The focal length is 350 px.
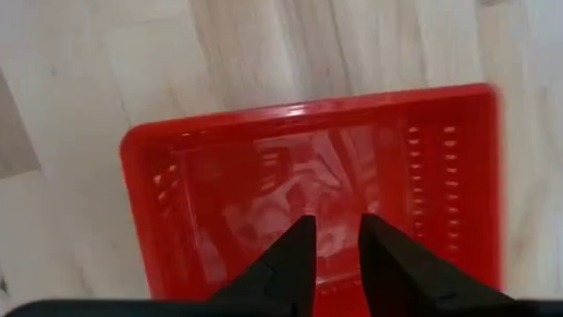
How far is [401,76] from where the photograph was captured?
9.70 inches

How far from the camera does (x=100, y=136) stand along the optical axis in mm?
194

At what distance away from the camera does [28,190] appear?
186 mm

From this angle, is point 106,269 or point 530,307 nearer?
point 530,307

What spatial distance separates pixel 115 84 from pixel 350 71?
0.466ft

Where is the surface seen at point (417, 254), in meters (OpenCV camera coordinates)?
(0.030, 0.021, 0.074)

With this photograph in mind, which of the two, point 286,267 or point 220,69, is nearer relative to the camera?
point 286,267

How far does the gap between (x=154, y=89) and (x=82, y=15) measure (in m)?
0.049

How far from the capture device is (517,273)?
30.0 cm

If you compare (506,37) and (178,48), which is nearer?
(178,48)

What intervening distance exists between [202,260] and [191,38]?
130 millimetres

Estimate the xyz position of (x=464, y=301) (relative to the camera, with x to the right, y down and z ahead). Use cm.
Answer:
(3.0, 2.3, 5.5)

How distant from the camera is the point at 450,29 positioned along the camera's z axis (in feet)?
0.839

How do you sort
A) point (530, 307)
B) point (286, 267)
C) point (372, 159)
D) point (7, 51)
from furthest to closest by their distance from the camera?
point (372, 159) > point (7, 51) > point (286, 267) > point (530, 307)

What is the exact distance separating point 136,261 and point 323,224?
116mm

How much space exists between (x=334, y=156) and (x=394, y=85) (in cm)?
7.0

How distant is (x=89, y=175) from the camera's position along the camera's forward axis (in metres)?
0.194

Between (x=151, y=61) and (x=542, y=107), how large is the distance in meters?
0.312

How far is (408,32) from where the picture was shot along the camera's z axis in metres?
0.246

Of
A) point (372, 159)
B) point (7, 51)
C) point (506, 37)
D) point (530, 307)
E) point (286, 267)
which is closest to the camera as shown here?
point (530, 307)

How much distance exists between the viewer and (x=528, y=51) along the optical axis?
281mm

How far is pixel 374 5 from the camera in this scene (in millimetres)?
236

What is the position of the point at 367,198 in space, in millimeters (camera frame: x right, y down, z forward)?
(60, 28, 239)
